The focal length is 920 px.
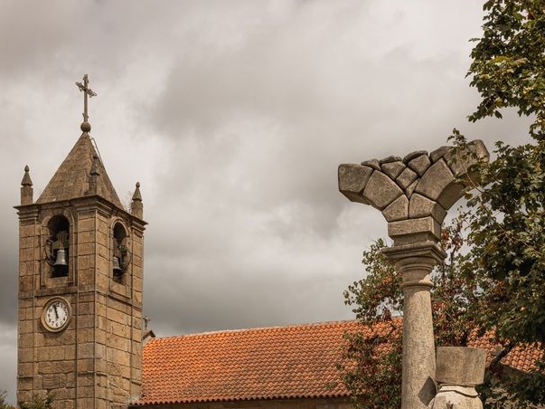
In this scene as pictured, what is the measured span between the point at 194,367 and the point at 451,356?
62.9 ft

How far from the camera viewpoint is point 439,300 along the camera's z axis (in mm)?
15936

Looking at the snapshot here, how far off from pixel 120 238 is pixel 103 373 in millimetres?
3946

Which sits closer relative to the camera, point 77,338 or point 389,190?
point 389,190

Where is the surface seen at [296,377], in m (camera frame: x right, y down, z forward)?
(0.61, 4.32, 23.05)

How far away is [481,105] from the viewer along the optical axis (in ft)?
37.3

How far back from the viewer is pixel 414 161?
24.3ft

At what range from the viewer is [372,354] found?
17358mm

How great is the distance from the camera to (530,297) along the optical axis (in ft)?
33.0

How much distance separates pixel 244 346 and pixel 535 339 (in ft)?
51.4

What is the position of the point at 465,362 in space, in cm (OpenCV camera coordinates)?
(134, 110, 643)

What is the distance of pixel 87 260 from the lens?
2378cm

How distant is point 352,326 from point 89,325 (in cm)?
683

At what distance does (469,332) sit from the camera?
51.6ft

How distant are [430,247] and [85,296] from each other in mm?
17527

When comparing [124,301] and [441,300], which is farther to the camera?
[124,301]

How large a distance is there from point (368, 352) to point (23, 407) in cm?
883

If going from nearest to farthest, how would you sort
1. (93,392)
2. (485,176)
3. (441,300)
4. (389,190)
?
1. (389,190)
2. (485,176)
3. (441,300)
4. (93,392)

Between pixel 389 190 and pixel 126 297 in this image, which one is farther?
pixel 126 297

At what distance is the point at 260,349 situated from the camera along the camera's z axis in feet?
82.0

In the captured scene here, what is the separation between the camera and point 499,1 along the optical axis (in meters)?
11.8

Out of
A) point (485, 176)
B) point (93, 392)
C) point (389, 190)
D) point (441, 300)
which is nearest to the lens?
point (389, 190)

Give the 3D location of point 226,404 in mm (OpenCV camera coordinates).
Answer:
(-1163, 5053, 23297)
